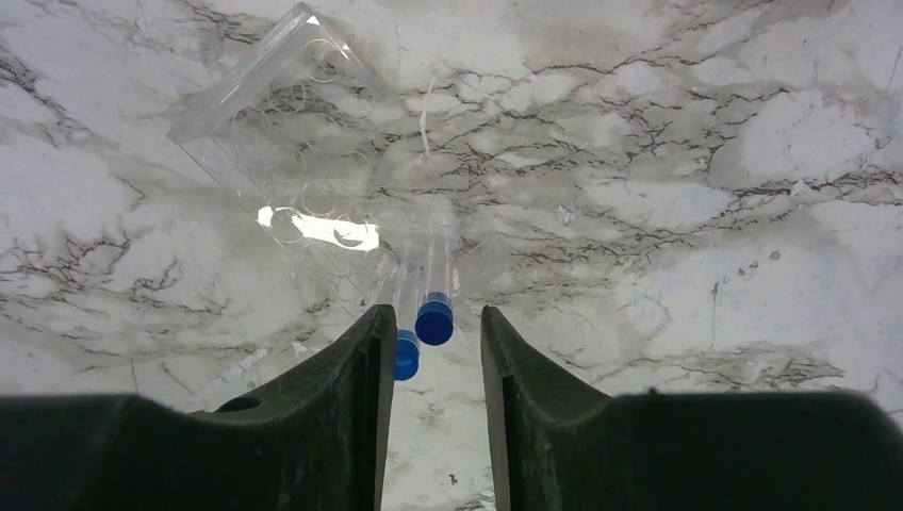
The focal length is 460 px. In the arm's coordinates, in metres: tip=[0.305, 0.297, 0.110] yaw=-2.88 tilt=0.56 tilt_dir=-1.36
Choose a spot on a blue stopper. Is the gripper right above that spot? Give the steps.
Blue stopper: pixel (433, 325)
Spot straight below the gripper: (438, 307)
Error right in the picture ≈ -0.002 m
Error up in the picture ≈ -0.006 m
Picture right, in the arm's axes = (cos(yaw), sin(yaw)) = (cos(-2.88), sin(-2.88)) = (-0.966, -0.259)
Picture up, in the arm's axes = (-sin(yaw), cos(yaw)) = (0.259, -0.966)
Move = error right × picture right + error up × picture up = -0.002 × (-0.966, -0.259) + (-0.006) × (0.259, -0.966) = (0.000, 0.006) m
New position = tip + move = (0.305, 0.297) + (0.000, 0.006) = (0.305, 0.303) m
Distance to move = √(0.000² + 0.006²) = 0.006 m
Lined up (within 0.02 m)? 0.006 < 0.02, so yes
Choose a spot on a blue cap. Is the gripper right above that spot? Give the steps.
Blue cap: pixel (406, 351)
Spot straight below the gripper: (438, 307)
Error right in the picture ≈ -0.012 m
Error up in the picture ≈ -0.017 m
Picture right, in the arm's axes = (cos(yaw), sin(yaw)) = (cos(-2.88), sin(-2.88)) = (-0.966, -0.259)
Picture up, in the arm's axes = (-sin(yaw), cos(yaw)) = (0.259, -0.966)
Move = error right × picture right + error up × picture up = -0.012 × (-0.966, -0.259) + (-0.017) × (0.259, -0.966) = (0.007, 0.020) m
New position = tip + move = (0.305, 0.297) + (0.007, 0.020) = (0.312, 0.317) m
Distance to move = √(0.007² + 0.020²) = 0.021 m
Lined up (within 0.02 m)? 0.021 ≥ 0.02, so no
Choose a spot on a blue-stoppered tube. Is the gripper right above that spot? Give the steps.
Blue-stoppered tube: pixel (406, 297)
Spot straight below the gripper: (438, 307)
Error right in the picture ≈ -0.019 m
Error up in the picture ≈ -0.031 m (measured parallel to the ground, though from here the point appears above the landing spot)
Picture right, in the arm's axes = (cos(yaw), sin(yaw)) = (cos(-2.88), sin(-2.88)) = (-0.966, -0.259)
Picture up, in the arm's axes = (-sin(yaw), cos(yaw)) = (0.259, -0.966)
Move = error right × picture right + error up × picture up = -0.019 × (-0.966, -0.259) + (-0.031) × (0.259, -0.966) = (0.010, 0.035) m
New position = tip + move = (0.305, 0.297) + (0.010, 0.035) = (0.315, 0.332) m
Distance to move = √(0.010² + 0.035²) = 0.036 m
Lined up (within 0.02 m)? 0.036 ≥ 0.02, so no
